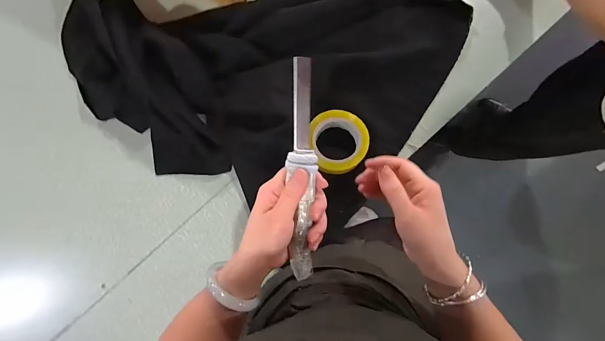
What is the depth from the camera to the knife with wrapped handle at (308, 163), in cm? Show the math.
Edges: (302, 56), (301, 280)
Real size across the view ≈ 22.2 cm
Size in the image = √((302 − 301)² + (280 − 56)²) = 224 px
Focal length ≈ 300 px
Distance = focal length × real size / size in the image = 300 × 22.2 / 224 = 29.7 cm
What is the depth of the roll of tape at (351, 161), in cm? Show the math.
Edges: (339, 109), (339, 174)
Real size across the view ≈ 11.9 cm
Size in the image = 174 − 109 = 65 px
Distance = focal length × real size / size in the image = 300 × 11.9 / 65 = 54.9 cm
